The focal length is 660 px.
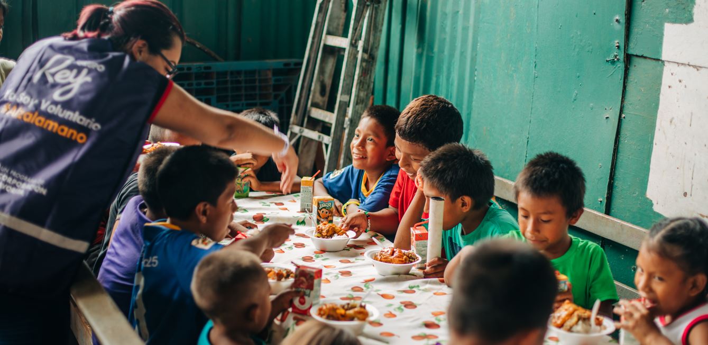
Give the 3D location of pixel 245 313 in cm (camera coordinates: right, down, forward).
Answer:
(-32, 41, 193)

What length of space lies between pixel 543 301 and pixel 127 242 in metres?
1.87

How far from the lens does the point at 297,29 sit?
676cm

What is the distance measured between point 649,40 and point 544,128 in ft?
2.97

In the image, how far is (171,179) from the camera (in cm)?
235

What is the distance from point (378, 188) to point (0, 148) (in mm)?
2084

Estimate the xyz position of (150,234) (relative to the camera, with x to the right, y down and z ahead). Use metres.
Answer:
(-0.71, 0.21, 2.29)

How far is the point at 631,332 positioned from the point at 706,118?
1655 mm

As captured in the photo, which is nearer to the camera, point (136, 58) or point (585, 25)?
point (136, 58)

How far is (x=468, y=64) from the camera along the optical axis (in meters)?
4.84

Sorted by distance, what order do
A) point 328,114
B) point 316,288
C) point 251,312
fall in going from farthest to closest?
1. point 328,114
2. point 316,288
3. point 251,312

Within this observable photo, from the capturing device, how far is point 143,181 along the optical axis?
2.62 metres

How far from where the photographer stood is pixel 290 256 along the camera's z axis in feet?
9.77

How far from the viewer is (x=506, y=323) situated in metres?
1.33

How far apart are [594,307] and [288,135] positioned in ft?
15.1

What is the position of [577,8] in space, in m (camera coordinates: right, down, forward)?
(1.30, -0.96, 3.84)

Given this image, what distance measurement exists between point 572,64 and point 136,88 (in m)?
2.66

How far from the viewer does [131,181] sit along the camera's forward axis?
3350 millimetres

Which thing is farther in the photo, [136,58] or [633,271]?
[633,271]

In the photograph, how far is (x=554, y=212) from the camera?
8.23 feet

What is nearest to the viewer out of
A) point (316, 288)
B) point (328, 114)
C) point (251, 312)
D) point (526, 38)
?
point (251, 312)

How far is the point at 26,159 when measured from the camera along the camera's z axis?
2.19 meters

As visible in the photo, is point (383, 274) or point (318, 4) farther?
point (318, 4)
